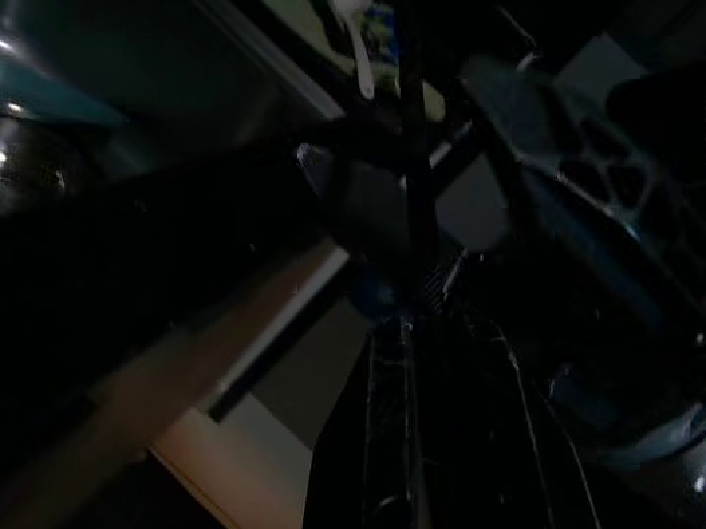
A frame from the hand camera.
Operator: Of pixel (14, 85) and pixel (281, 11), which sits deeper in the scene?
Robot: pixel (281, 11)
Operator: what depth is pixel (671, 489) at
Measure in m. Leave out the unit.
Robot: 0.167
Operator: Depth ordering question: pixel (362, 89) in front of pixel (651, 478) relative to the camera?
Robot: no
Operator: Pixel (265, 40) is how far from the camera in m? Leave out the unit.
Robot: 0.541
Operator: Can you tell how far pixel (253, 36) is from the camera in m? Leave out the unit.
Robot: 0.532
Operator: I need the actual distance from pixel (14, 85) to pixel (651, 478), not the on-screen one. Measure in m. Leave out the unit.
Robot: 0.617
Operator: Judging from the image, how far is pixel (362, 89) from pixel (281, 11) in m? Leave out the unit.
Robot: 0.144
